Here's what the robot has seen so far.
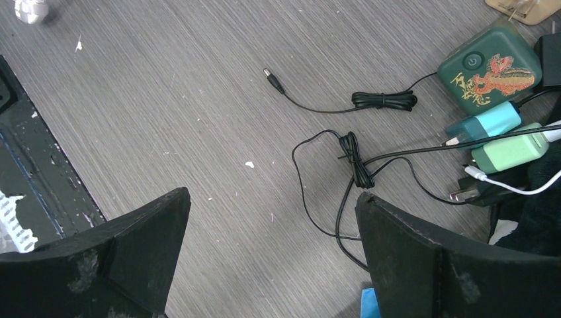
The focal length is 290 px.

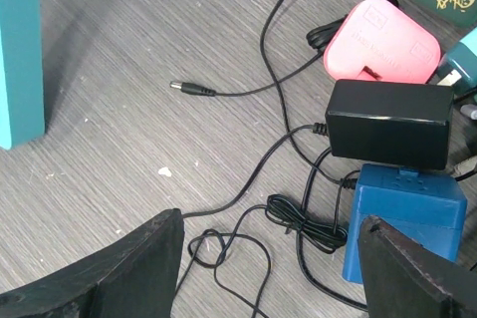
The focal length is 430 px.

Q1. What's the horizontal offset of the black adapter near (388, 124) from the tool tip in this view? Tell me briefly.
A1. About 6.6 cm right.

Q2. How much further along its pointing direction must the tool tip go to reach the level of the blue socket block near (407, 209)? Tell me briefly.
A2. 5.0 cm forward.

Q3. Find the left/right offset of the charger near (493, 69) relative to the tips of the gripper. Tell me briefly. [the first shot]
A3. Estimate: 17.8 cm right.

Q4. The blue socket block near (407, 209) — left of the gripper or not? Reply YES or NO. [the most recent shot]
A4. NO.

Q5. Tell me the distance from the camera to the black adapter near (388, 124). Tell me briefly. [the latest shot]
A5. It's about 24.1 cm away.

